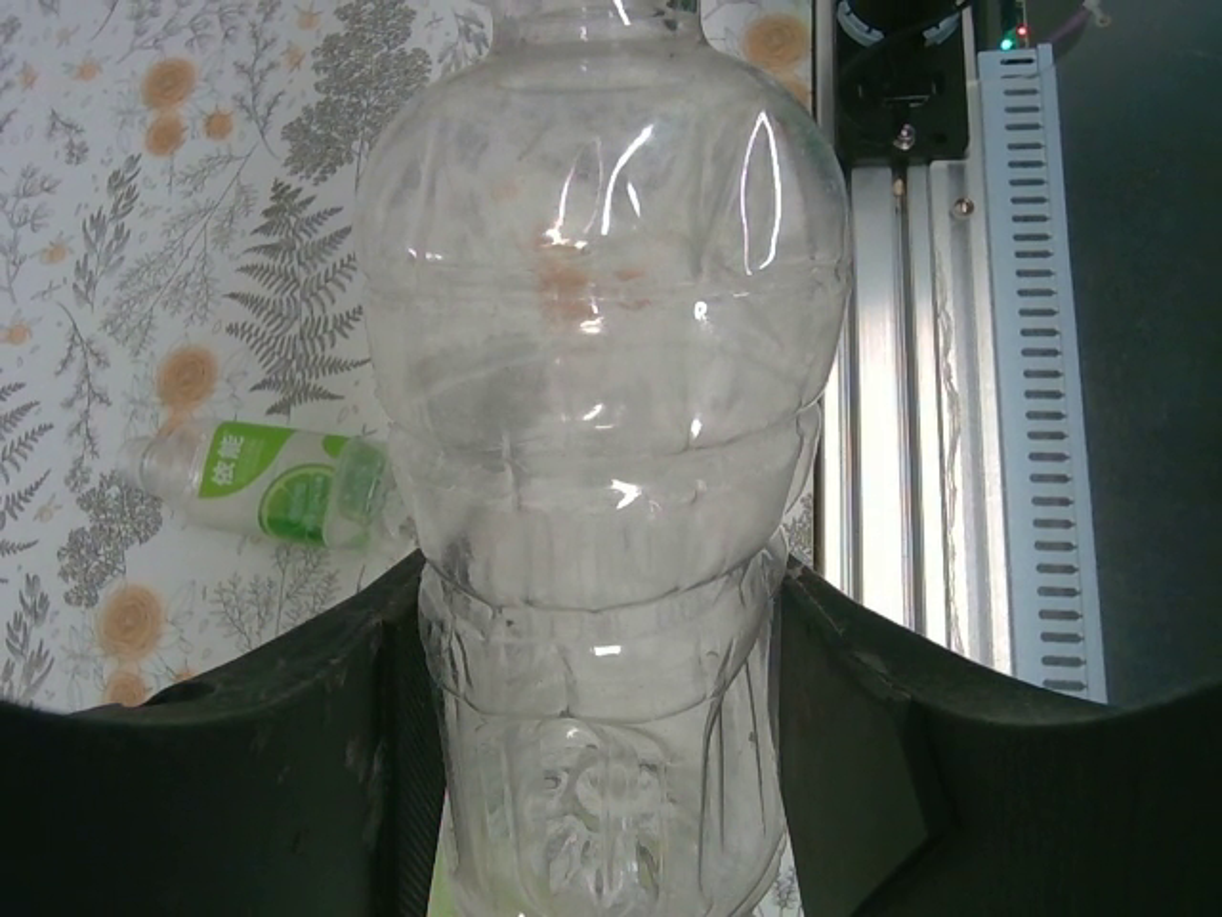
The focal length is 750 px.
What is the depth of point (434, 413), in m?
0.077
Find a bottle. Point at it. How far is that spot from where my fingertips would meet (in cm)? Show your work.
Where the fingertips would meet: pixel (610, 554), depth ≈ 14.9 cm
Bottle: pixel (252, 478), depth ≈ 36.9 cm
Forward = object depth − fingertip depth = 36.9 − 14.9 = 22.0 cm
Right of the fingertips ≈ -17.5 cm
Down from the fingertips ≈ -1.0 cm
Straight-line distance = √(forward² + right² + down²) = √(22.0² + (-17.5)² + (-1.0)²) = 28.1 cm
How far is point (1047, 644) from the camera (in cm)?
35.5
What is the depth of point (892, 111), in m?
0.415
